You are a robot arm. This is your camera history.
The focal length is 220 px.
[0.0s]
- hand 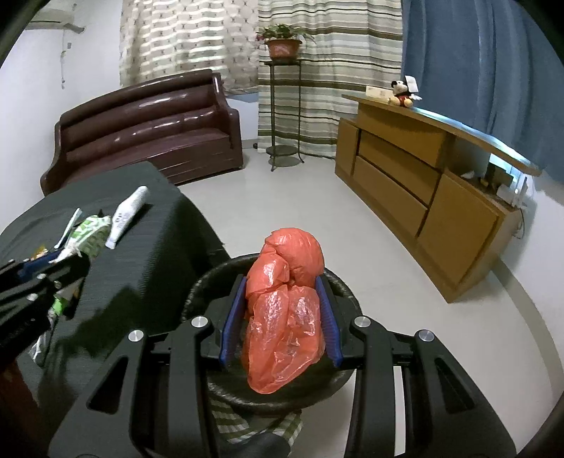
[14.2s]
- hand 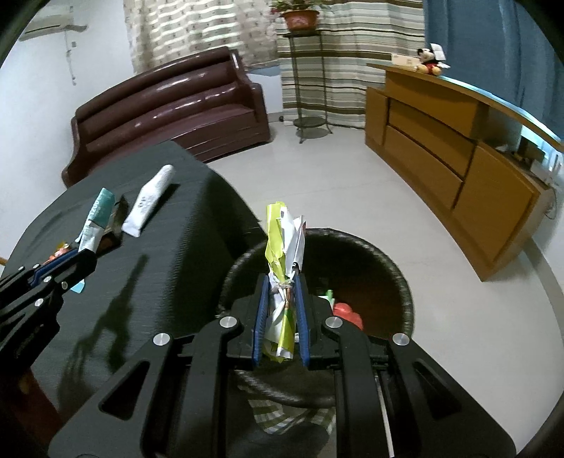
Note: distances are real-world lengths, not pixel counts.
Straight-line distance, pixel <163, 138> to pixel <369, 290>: 171 centimetres.
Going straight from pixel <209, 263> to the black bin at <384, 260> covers 22 centimetres.
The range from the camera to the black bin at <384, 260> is 26 centimetres.
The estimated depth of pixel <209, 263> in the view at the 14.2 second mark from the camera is 23 centimetres.
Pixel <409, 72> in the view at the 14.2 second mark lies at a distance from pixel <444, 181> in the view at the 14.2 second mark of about 53 centimetres.
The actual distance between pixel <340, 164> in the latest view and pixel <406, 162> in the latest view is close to 44 centimetres.
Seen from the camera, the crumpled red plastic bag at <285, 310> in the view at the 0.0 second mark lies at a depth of 9 centimetres.
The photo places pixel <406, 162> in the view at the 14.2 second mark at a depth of 105 centimetres.
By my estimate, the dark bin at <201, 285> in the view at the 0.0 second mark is 28 centimetres from the camera.
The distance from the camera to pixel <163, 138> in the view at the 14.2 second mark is 139 centimetres.
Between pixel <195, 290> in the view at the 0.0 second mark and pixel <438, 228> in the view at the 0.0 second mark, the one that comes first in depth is pixel <195, 290> in the view at the 0.0 second mark.
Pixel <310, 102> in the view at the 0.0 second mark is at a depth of 167 centimetres.
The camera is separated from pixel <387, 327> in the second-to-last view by 68 centimetres.
